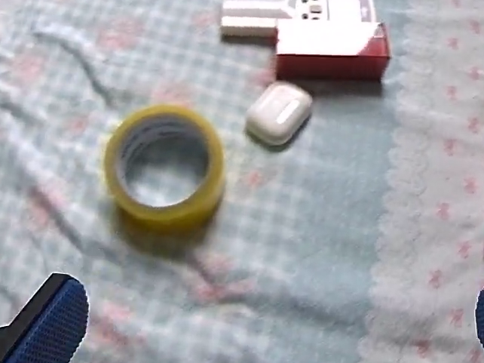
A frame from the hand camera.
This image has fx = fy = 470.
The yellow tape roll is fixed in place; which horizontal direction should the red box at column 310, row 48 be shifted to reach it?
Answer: Left.
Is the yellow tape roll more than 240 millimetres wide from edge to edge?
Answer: Nope.
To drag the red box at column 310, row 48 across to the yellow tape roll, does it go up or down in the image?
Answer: Down.
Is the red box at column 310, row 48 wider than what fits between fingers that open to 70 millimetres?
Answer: Nope.
